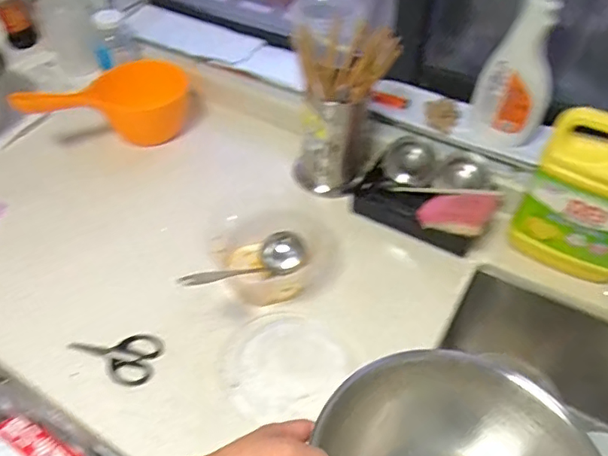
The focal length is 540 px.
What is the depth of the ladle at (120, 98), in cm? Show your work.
Edge pixels: (14, 109), (182, 68)
Actual size ≈ 29.5 cm
Size in the image = √((182 - 14)² + (109 - 68)²) = 173 px
Depth = focal length · actual size / size in the image = 540 · 29.5 / 173 = 92.1 cm
